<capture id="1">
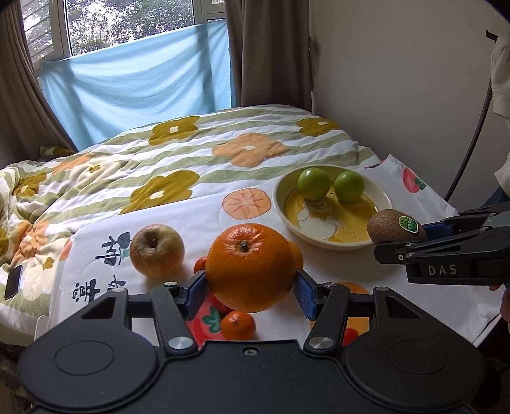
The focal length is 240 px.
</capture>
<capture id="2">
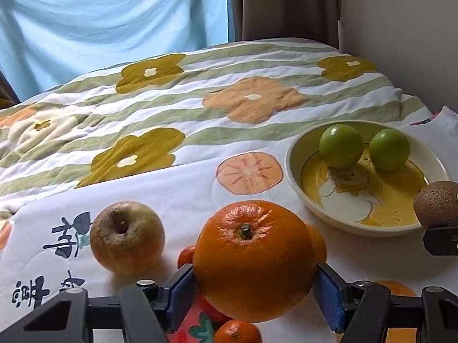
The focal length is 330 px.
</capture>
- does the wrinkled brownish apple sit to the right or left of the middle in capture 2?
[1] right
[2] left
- [2]
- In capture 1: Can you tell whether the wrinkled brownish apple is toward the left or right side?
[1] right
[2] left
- [2]
